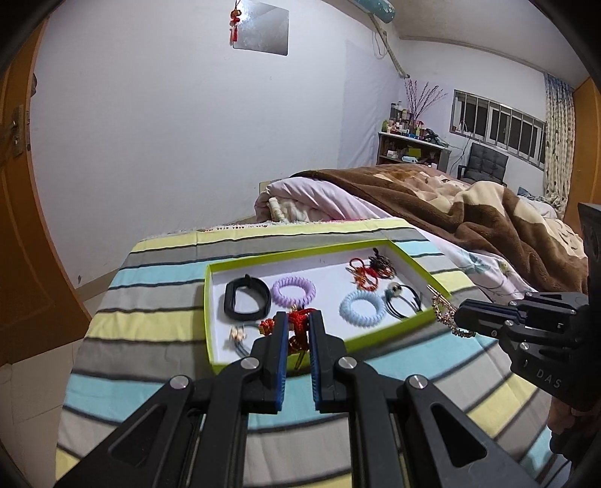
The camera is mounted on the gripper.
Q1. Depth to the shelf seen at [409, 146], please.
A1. 205.5 centimeters

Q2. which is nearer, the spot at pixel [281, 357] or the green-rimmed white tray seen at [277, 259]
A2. the spot at pixel [281, 357]

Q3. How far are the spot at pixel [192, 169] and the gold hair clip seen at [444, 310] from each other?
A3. 124.1 centimeters

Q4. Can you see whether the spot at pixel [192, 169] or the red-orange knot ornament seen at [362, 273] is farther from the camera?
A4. the spot at pixel [192, 169]

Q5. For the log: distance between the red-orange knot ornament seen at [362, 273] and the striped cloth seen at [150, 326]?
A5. 28.7 centimeters

